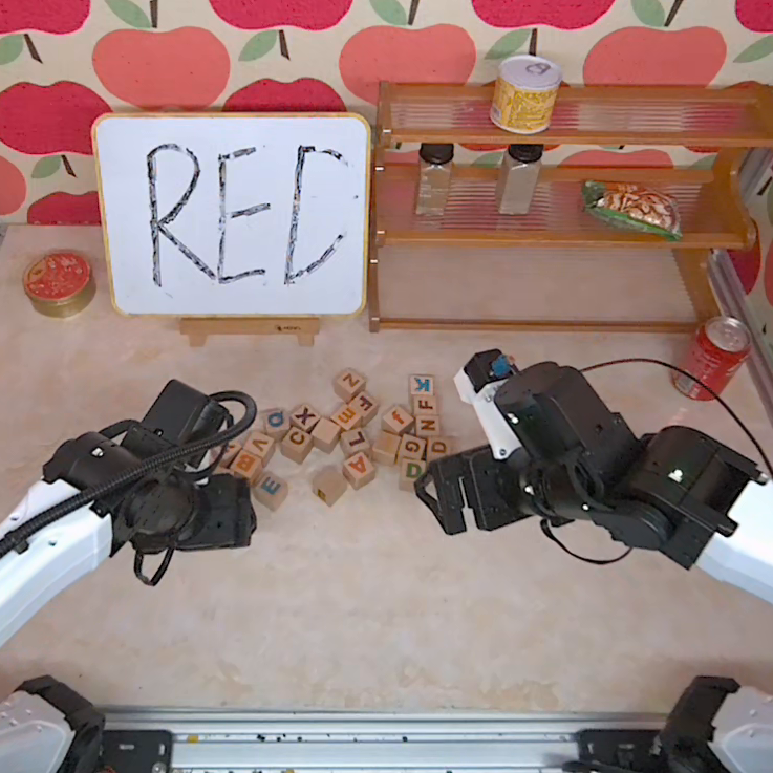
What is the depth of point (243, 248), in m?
1.01
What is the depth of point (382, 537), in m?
0.91
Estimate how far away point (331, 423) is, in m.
0.98
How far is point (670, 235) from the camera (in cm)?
95.5
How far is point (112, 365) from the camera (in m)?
1.06
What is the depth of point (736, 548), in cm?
47.5
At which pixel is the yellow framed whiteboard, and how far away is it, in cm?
(210, 214), 99.3 cm
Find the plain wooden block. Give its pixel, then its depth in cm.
(333, 481), 94.1 cm
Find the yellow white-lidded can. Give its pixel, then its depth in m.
(519, 108), 0.903 m
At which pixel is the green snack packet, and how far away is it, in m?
(652, 211), 0.962 m
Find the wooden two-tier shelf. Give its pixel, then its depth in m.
(622, 214), 0.972 m
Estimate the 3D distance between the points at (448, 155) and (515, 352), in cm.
30.3
